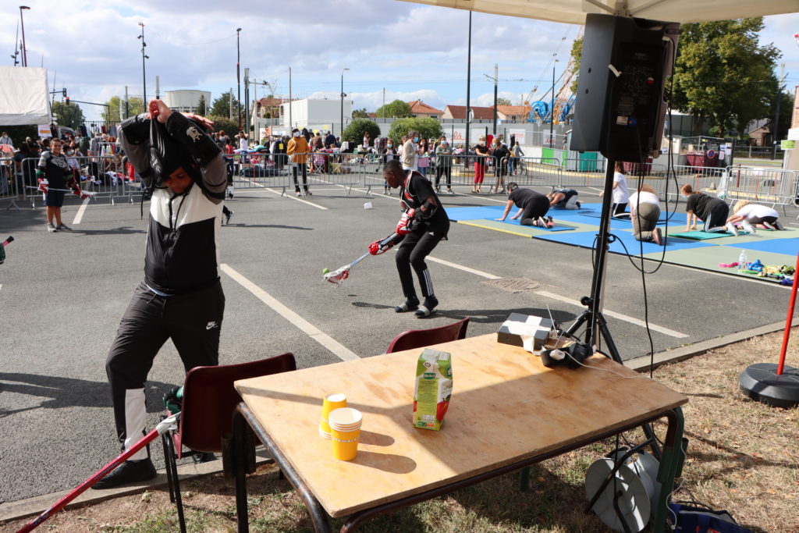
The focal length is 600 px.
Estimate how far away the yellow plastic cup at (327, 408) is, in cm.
232.4
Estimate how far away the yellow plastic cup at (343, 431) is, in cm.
215.6
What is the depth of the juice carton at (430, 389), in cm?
237.5
